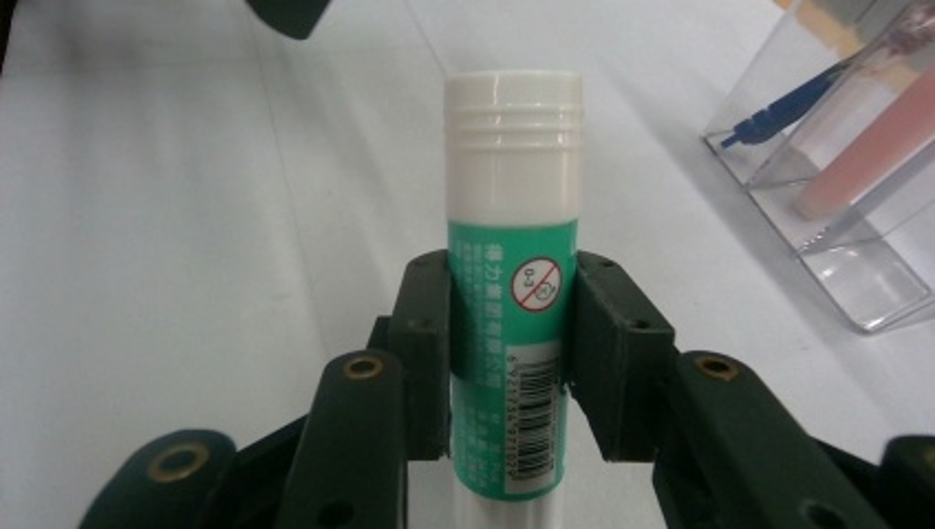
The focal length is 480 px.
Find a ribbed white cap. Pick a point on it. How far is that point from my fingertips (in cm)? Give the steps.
Where the fingertips would meet: pixel (504, 291), depth ≈ 11.2 cm
Ribbed white cap: pixel (510, 109), depth ≈ 8.1 cm
Ahead = object depth − fingertip depth = 8.1 − 11.2 = -3.1 cm
Right of the fingertips ≈ -0.1 cm
Down from the fingertips ≈ -3.3 cm
Straight-line distance = √(ahead² + right² + down²) = √((-3.1)² + (-0.1)² + (-3.3)²) = 4.5 cm
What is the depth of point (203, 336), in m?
0.158
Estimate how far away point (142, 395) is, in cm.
14.5
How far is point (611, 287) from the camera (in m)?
0.086
